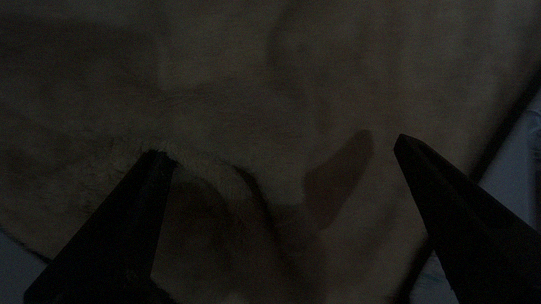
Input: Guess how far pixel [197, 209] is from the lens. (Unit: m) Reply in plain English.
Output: From where the picture was taken, pixel [197, 209] is about 0.135 meters away.
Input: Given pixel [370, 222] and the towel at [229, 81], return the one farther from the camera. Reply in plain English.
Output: In terms of distance to the camera, between pixel [370, 222] and the towel at [229, 81] the larger belongs to pixel [370, 222].
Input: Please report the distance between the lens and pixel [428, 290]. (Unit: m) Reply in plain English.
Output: Pixel [428, 290] has a depth from the camera of 0.177 meters.
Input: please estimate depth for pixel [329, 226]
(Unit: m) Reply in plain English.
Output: Pixel [329, 226] lies at roughly 0.150 meters from the camera.
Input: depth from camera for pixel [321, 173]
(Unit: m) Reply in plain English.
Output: The z-distance from the camera to pixel [321, 173] is 0.146 meters.
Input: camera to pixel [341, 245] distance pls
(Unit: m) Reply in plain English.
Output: Measured from the camera, pixel [341, 245] is 0.152 meters away.
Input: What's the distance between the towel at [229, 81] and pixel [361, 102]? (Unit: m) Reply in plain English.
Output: The distance separating the towel at [229, 81] and pixel [361, 102] is roughly 0.066 meters.
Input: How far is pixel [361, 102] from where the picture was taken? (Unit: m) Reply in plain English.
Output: The distance between the camera and pixel [361, 102] comes out to 0.144 meters.
